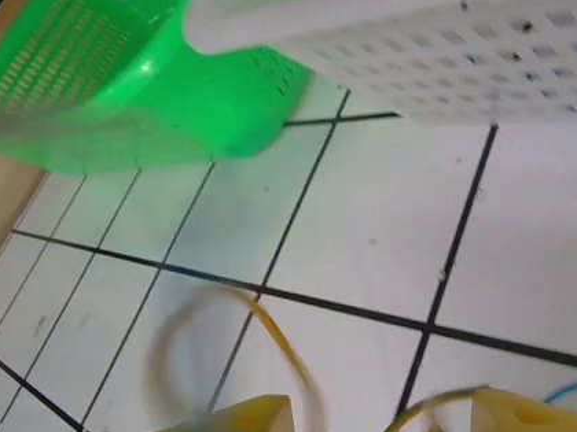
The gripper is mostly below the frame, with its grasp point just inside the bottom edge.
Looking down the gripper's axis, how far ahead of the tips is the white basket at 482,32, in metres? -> 0.080
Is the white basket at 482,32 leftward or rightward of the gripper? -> right
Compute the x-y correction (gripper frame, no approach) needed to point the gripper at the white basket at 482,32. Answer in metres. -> 0.027 right and 0.054 up
